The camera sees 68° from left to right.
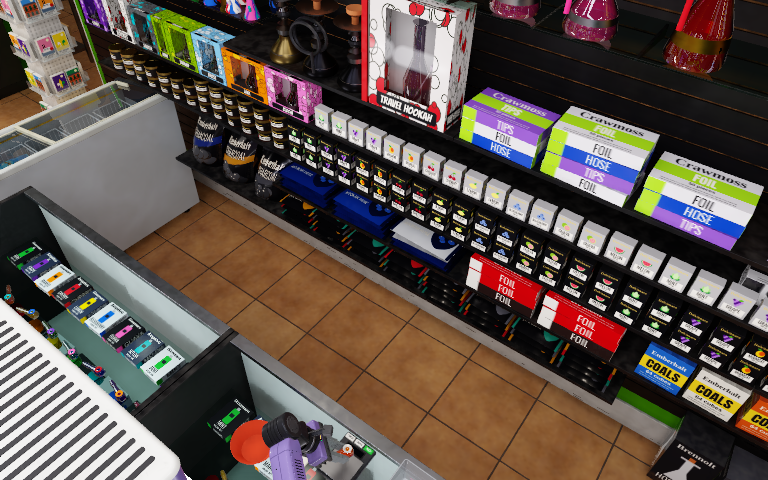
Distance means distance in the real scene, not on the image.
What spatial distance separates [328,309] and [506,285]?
130.8 cm

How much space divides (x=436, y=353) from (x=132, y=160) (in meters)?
2.06

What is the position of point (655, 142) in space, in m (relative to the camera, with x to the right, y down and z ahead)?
(0.834, -0.299, 1.748)

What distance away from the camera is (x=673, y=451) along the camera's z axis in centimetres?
245.7

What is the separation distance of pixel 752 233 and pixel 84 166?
10.053 feet

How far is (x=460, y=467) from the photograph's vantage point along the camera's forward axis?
2.66m

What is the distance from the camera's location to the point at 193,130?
3779mm

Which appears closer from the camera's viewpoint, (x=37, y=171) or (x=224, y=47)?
(x=224, y=47)

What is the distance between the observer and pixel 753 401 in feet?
6.42

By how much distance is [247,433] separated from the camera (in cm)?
172.8

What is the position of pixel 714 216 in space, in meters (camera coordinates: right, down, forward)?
(0.956, -0.068, 1.646)

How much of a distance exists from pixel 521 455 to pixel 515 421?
176 mm

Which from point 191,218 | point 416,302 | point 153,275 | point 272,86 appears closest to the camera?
point 153,275

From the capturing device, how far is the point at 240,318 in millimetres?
3260

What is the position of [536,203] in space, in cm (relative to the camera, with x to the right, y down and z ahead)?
(54.1, -12.9, 201.8)

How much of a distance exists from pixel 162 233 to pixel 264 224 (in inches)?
26.06

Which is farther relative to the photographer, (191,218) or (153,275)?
(191,218)

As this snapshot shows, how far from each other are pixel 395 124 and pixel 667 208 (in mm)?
1218

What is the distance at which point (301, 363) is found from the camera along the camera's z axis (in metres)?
3.05

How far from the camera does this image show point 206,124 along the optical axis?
10.912ft

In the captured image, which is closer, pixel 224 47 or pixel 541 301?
pixel 541 301

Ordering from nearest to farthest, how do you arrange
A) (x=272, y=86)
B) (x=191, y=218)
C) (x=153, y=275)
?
(x=153, y=275), (x=272, y=86), (x=191, y=218)

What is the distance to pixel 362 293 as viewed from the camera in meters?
3.42
